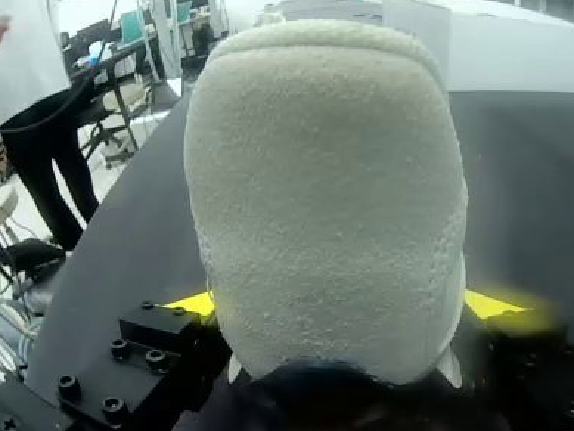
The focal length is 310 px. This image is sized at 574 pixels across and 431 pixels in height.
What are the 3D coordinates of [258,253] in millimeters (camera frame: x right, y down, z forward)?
(-6, 8, 65)

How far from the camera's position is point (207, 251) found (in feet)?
0.237

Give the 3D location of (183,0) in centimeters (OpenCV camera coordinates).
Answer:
(-147.3, -261.6, 313.8)

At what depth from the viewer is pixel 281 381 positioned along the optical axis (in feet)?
0.235

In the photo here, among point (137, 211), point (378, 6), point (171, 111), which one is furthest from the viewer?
point (378, 6)

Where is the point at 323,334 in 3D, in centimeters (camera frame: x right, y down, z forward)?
(0.7, 2.7, 6.6)

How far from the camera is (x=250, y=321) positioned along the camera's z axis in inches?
2.81

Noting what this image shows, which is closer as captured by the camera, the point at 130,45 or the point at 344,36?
the point at 344,36

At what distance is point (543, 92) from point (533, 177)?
0.760ft

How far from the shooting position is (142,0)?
5.079 feet

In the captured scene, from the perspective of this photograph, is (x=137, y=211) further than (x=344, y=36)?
Yes

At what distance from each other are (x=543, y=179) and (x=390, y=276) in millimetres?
202

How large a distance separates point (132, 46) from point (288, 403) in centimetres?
240.3

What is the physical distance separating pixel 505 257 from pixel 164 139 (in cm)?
34.0

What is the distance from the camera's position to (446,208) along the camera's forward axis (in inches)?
2.32

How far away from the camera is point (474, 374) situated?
71 mm

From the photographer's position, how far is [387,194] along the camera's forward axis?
5.6cm

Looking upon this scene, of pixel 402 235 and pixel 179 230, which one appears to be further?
pixel 179 230

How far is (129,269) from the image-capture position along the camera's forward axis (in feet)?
0.608

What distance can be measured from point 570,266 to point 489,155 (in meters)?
0.119

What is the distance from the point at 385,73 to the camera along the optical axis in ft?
0.167

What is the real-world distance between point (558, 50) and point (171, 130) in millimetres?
506

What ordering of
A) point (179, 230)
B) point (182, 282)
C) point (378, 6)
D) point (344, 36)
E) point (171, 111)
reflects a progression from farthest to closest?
1. point (378, 6)
2. point (171, 111)
3. point (179, 230)
4. point (182, 282)
5. point (344, 36)
